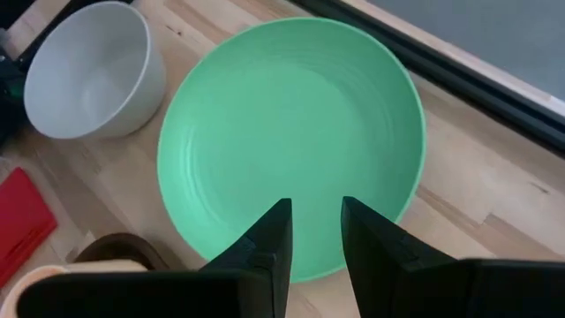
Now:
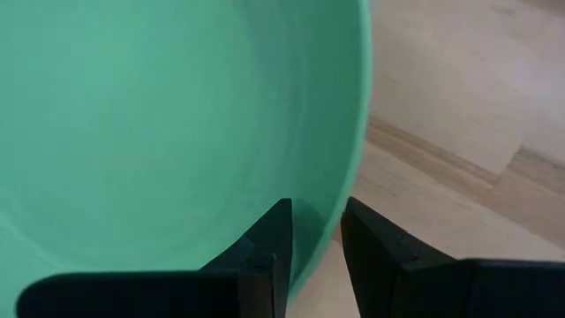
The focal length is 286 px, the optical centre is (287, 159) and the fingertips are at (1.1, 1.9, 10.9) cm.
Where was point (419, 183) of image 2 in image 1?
[440, 220]
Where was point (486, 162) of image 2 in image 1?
[474, 216]
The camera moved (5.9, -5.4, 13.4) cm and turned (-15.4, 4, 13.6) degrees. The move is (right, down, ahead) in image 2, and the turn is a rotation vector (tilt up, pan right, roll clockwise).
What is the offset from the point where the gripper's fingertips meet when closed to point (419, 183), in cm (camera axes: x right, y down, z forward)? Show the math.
In image 1: (440, 220)
Lens distortion: small
Without the rotation = (440, 220) rotated by (15.4, -4, -13.6) degrees = (415, 108)
Disparity in y = 108 - 183 = -75 px
Pixels from centre = 108 - 159 = -51 px
Depth = (focal length * move down - pixels from centre * move ahead) / disparity = (286 * (-5.4) - (-51) * 13.4) / (-75) = (-1544.4 - (-683.4)) / (-75) = -861 / (-75) = 11.5 cm
Right of the camera = (x - centre x) * depth / focal length = (419 - 287) * 11.5 / 286 = 5.3 cm
Down from the camera = (y - centre y) * depth / focal length = (183 - 159) * 11.5 / 286 = 1.0 cm
Offset = (right, down, depth) - fingertips = (5.3, 1.0, 11.5) - (1.1, 1.9, 10.9) = (4.2, -0.9, 0.6) cm
If I closed now, would that point be between the fingertips? maybe
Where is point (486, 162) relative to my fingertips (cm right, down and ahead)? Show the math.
In image 1: (474, 216)
Lens distortion: small
Without the rotation = (474, 216) rotated by (15.4, -4, -13.6) degrees = (446, 97)
Disparity in y = 97 - 162 = -65 px
Pixels from centre = 97 - 159 = -62 px
Depth = (focal length * move down - pixels from centre * move ahead) / disparity = (286 * (-5.4) - (-62) * 13.4) / (-65) = (-1544.4 - (-830.8)) / (-65) = -713.6 / (-65) = 11.0 cm
Right of the camera = (x - centre x) * depth / focal length = (486 - 287) * 11.0 / 286 = 7.7 cm
Down from the camera = (y - centre y) * depth / focal length = (162 - 159) * 11.0 / 286 = 0.1 cm
Offset = (right, down, depth) - fingertips = (7.7, 0.1, 11.0) - (1.1, 1.9, 10.9) = (6.6, -1.8, 0.1) cm
If I closed now, would that point be between the fingertips? no
